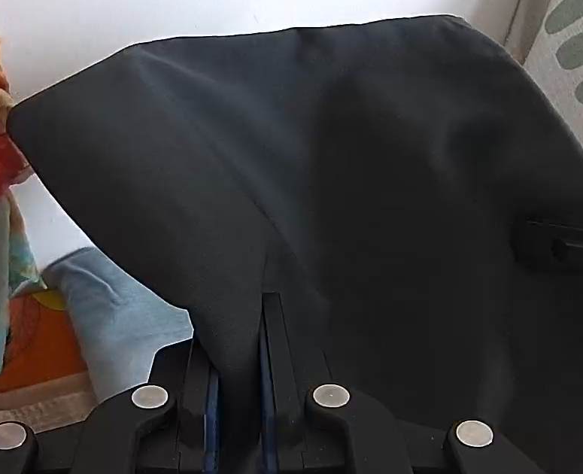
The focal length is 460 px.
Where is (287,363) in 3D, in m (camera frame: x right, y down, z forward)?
(0.000, 0.024, 0.087)

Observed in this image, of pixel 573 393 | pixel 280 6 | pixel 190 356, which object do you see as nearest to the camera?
pixel 190 356

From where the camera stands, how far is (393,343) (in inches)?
6.26

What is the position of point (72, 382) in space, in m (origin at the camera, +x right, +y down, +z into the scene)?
(-0.140, 0.100, 0.269)

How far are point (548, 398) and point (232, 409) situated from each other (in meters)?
0.137

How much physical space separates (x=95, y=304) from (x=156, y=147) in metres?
0.215

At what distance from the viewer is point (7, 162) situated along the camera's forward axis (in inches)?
6.61

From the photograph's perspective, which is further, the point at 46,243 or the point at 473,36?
the point at 46,243

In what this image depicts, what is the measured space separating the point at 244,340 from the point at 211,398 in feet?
0.051

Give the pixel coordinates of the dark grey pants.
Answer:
(347, 176)

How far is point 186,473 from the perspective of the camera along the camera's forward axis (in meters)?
0.067

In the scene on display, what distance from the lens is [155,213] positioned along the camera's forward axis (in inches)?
3.98

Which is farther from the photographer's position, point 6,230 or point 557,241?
point 6,230

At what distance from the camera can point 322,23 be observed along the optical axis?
0.999 ft

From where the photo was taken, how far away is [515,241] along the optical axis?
7.02 inches

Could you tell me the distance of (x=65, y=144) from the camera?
11.5 centimetres

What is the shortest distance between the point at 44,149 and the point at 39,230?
19.3 centimetres

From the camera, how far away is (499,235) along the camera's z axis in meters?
0.177
